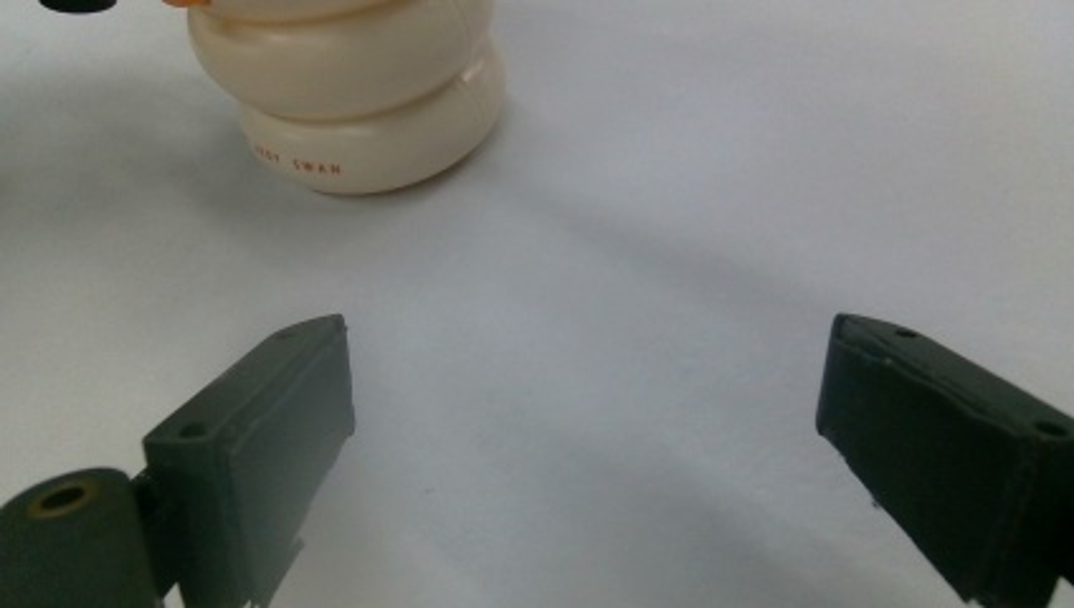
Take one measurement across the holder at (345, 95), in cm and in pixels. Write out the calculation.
True size ≈ 9.1 cm
Edges: (234, 97), (502, 97)
Size in the image = 502 − 234 = 268 px
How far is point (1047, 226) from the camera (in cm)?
17.0
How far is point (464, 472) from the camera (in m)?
0.14
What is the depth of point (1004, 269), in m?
0.16
